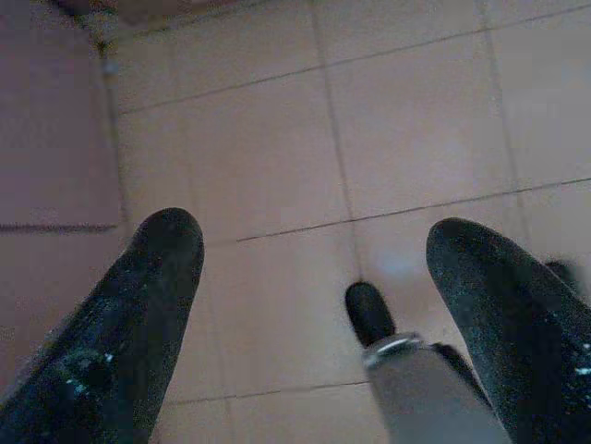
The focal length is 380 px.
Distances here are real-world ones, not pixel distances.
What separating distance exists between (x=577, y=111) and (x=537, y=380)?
74.4 centimetres

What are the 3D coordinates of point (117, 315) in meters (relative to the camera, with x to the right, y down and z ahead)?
(-0.029, 0.015, 0.060)

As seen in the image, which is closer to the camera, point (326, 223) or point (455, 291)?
point (455, 291)

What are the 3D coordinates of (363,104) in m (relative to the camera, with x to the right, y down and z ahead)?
(0.120, -0.215, 0.677)

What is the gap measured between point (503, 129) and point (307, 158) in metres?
0.346

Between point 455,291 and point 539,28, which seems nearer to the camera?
point 455,291

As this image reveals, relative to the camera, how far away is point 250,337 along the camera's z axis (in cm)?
70.2

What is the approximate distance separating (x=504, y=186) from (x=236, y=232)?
0.485m

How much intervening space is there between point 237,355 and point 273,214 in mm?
276

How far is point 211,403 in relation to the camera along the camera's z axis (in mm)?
715

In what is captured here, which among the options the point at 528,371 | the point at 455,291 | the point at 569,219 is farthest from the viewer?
the point at 569,219

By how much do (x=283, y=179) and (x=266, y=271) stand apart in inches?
6.82

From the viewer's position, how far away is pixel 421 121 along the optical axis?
0.661 metres

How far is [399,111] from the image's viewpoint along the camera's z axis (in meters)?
0.667

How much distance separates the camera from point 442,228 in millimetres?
98

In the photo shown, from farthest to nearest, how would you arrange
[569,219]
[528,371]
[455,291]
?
1. [569,219]
2. [455,291]
3. [528,371]

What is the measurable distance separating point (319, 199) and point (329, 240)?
0.077 m

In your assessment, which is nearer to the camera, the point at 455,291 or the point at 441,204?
the point at 455,291

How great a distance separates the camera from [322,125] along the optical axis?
0.687m

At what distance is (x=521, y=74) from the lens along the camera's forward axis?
2.095 ft

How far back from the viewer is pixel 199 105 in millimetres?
725

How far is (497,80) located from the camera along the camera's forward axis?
64.4cm

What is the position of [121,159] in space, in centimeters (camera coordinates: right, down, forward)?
(-35.4, -12.8, 74.8)
